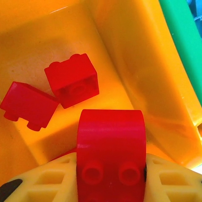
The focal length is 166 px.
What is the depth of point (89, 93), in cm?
13.2
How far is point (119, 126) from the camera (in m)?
0.076
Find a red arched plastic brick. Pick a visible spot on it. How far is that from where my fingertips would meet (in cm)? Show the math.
Where the fingertips would meet: pixel (111, 162), depth ≈ 9.4 cm
Red arched plastic brick: pixel (110, 143), depth ≈ 7.4 cm
Forward = object depth − fingertip depth = 7.4 − 9.4 = -2.0 cm
Right of the fingertips ≈ 0.0 cm
Down from the fingertips ≈ -1.6 cm
Total distance = √(forward² + right² + down²) = √((-2.0)² + 0.0² + (-1.6)²) = 2.6 cm
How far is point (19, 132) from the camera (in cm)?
13.6
